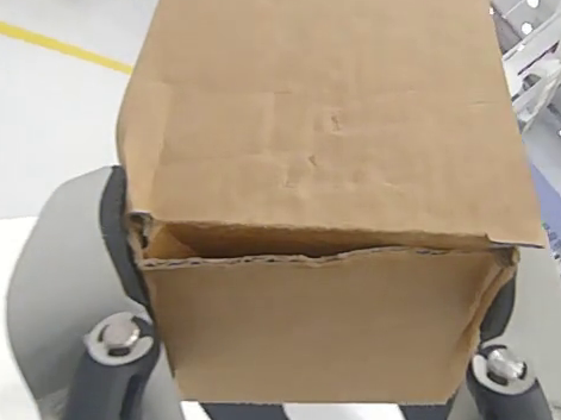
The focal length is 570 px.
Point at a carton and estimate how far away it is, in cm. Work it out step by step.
Location: (332, 117)
Opposite edges: (126, 186), (532, 188)
Apparent size = sqrt((532 - 126)^2 + (188 - 186)^2) = 406 px
Real size ≈ 7.4 cm
Distance = focal length * real size / apparent size = 570 * 7.4 / 406 = 10.4 cm
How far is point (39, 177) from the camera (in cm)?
209.7
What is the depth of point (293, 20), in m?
0.126
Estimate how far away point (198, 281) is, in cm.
10.6
